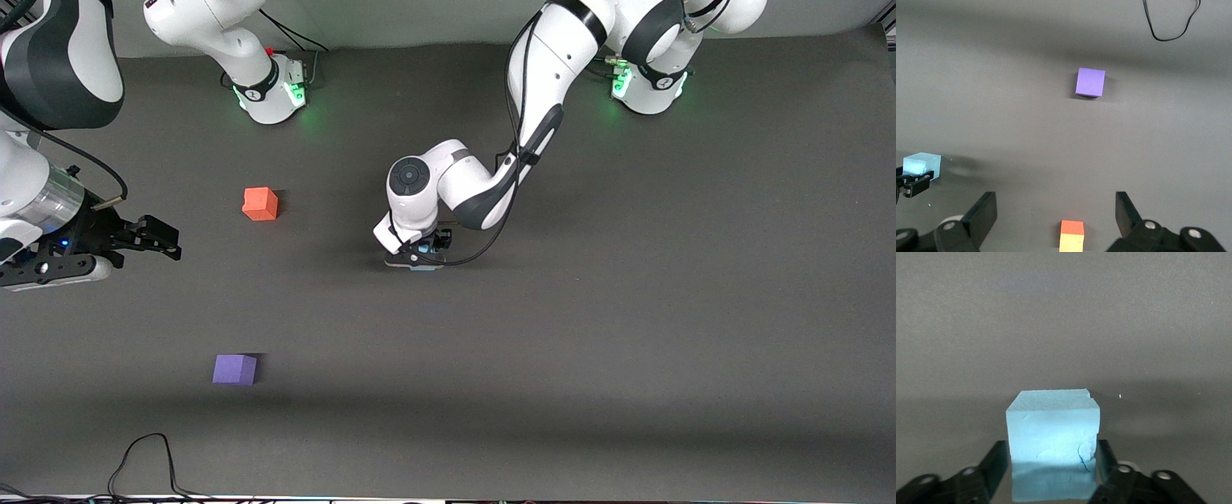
In which direction and by how much should the end effector translate sideways to align with the blue block at (x=1053, y=436) in centimeters? Positive means right.
0.2
My hand camera: how far up or down to the blue block at (x=1053, y=436) from my aim in centimeters? Positive means down.
-2.9
Looking at this photo, what's the depth of the blue block at (x=1053, y=436) in centimeters?
13.2
